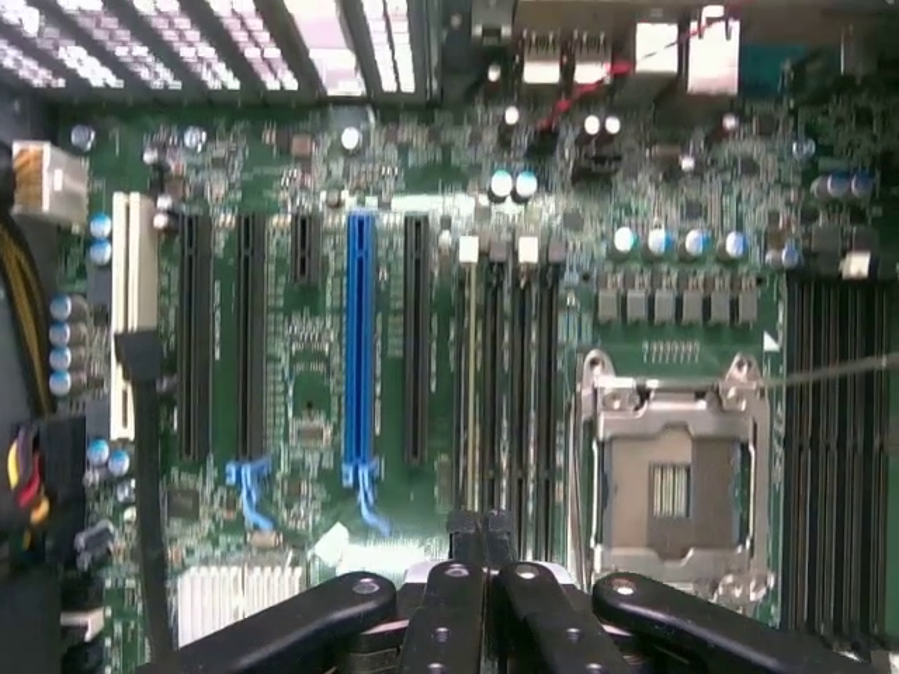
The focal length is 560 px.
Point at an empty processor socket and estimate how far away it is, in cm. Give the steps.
Position in the image: (674, 479)
Endpoints: (592, 479), (769, 479)
Size in pixels = 769 - 592 = 177 px
Actual size ≈ 6.8 cm
Depth = focal length × actual size / size in pixels = 560 × 6.8 / 177 = 21.5 cm
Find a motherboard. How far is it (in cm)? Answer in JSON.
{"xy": [394, 183], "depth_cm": 20.8}
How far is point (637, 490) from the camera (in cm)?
20.6
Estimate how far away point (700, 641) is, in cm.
8.7
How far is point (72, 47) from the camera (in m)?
0.168
